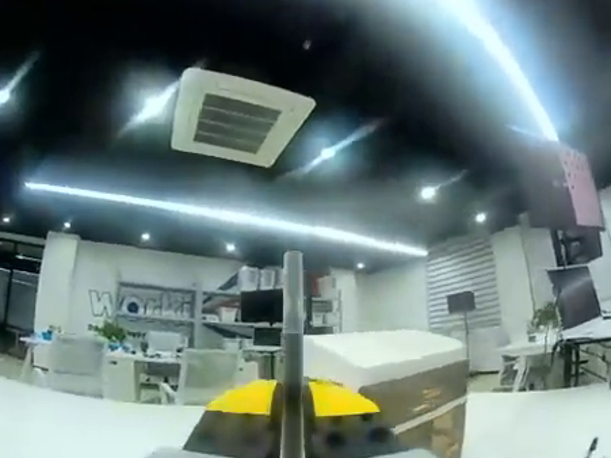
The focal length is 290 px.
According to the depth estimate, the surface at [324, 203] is 3.91 metres from the camera.
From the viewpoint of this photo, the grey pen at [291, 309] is 0.12 metres away.
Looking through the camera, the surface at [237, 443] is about 0.06 metres away.
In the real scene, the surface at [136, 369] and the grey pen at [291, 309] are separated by 2.71 metres, point to point.
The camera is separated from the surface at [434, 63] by 1.88 metres.
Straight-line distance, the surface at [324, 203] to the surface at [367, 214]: 0.77 metres.
